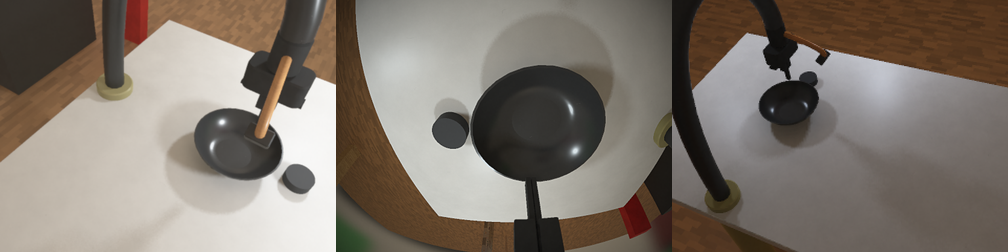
**Next, the distance between point (394, 128) and the cap at (451, 130). A rough figure will do.**
142 millimetres

**Guess how far the cap at (451, 130) is from the lens. A rough figure will do.**
Depth: 228 millimetres.

**depth check: point (574, 187) beyond the bowl at (538, 123)? True or false?**
True.

**Point (601, 79) to the bowl at (538, 123), how far? A rough figure will do.**
About 120 millimetres.

**Is it the case that point (394, 128) is closer to the camera than point (526, 30)? True or false?**
False.

**How far is point (513, 70) from where the picture was taken? A rough figure will do.**
Looks like 198 millimetres.

**From the viewpoint of this shot, is point (601, 79) under 100 millimetres away? True or false?**
False.

